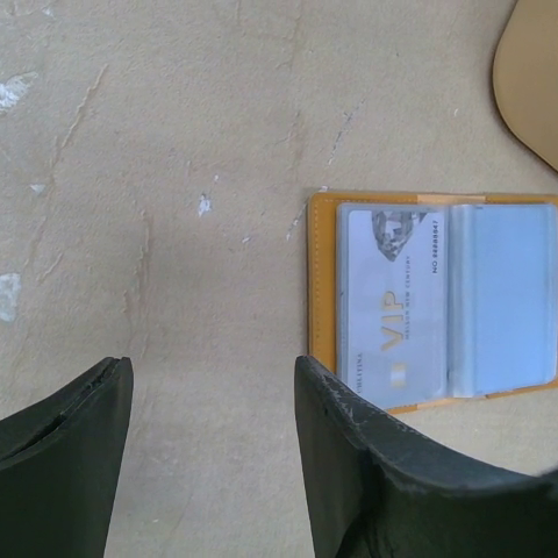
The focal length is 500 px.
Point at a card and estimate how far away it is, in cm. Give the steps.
Pixel: (392, 273)
Edges: (392, 205), (392, 406)
Size in the image = 406 - 205 = 201 px
Real size ~ 9.2 cm
Distance = focal length * real size / size in the image = 500 * 9.2 / 201 = 22.9 cm
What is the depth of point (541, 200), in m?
0.261
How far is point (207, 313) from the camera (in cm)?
20.8
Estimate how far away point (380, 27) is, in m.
0.229
